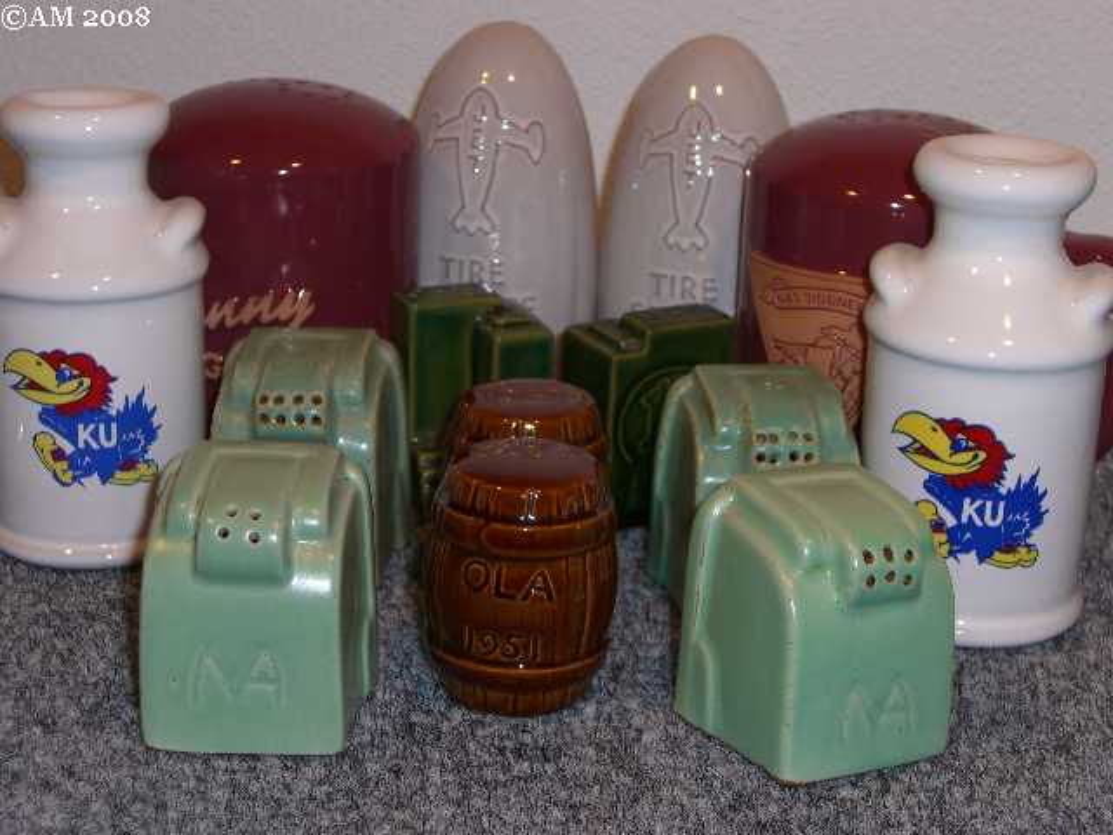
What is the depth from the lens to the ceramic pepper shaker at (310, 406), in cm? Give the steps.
Edge pixels: (380, 336), (380, 571)
Physical size across the line of sight ~ 6.3 cm
Size in pixels = 571 - 336 = 235 px
Focal length ~ 2120 px
Depth = focal length * physical size / size in pixels = 2120 * 6.3 / 235 = 56.8 cm
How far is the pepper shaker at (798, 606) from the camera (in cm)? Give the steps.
Edge pixels: (814, 468), (814, 782)
Physical size across the line of sight ~ 7.1 cm
Size in pixels = 782 - 468 = 314 px
Depth = focal length * physical size / size in pixels = 2120 * 7.1 / 314 = 47.9 cm
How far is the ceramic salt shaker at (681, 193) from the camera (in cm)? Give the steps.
Edge pixels: (727, 36), (651, 307)
Physical size across the line of sight ~ 9.4 cm
Size in pixels = sqrt((727 - 651)**2 + (307 - 36)**2) = 281 px
Depth = focal length * physical size / size in pixels = 2120 * 9.4 / 281 = 70.9 cm
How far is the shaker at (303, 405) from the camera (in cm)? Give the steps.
Edge pixels: (380, 337), (380, 568)
Physical size across the line of sight ~ 6.2 cm
Size in pixels = 568 - 337 = 231 px
Depth = focal length * physical size / size in pixels = 2120 * 6.2 / 231 = 56.9 cm
